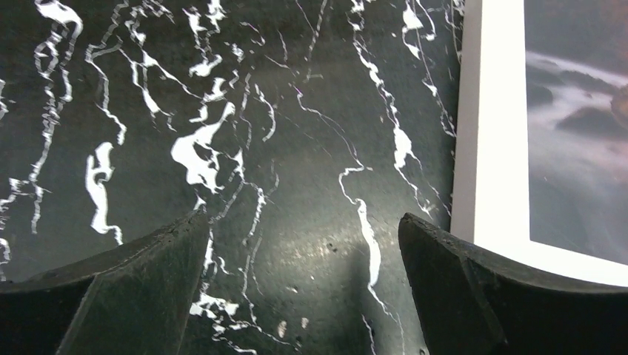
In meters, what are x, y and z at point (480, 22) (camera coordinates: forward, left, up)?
(0.217, -0.118, 0.108)

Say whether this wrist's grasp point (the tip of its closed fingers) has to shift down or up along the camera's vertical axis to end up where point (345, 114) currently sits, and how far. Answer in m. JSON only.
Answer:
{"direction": "up", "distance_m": 0.060}

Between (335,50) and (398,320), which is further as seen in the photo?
(335,50)

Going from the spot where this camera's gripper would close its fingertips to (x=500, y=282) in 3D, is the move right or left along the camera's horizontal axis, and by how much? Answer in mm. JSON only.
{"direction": "right", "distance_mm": 46}

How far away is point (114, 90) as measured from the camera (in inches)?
7.59

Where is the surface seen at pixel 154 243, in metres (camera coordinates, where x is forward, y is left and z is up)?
(0.103, 0.050, -0.020)

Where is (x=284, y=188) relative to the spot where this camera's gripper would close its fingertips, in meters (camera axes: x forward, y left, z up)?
(0.035, 0.011, 0.013)

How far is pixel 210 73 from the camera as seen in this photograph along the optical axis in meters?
0.20

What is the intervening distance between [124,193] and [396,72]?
7.40 inches

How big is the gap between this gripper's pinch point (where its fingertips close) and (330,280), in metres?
0.04

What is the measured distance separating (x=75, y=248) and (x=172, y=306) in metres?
0.09

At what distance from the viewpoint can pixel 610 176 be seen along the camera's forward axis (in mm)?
203

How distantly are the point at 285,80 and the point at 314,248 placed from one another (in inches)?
4.32

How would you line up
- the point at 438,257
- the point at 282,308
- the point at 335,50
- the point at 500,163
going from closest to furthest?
the point at 438,257, the point at 282,308, the point at 500,163, the point at 335,50

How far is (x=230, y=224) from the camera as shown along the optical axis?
17.4 centimetres

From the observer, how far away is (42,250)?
158 mm

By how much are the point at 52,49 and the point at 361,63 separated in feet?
0.65

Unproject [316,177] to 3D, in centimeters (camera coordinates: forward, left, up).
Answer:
(18.9, -0.5, 0.2)

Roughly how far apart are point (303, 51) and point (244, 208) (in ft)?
0.38

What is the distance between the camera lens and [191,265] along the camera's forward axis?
128 millimetres

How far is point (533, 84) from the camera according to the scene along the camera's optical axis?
22.2 centimetres

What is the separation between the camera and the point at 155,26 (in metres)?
0.21

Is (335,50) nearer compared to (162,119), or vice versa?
(162,119)

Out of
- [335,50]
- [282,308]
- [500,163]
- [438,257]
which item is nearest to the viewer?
[438,257]

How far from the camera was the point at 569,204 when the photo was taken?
0.19 metres

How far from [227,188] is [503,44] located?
215 millimetres
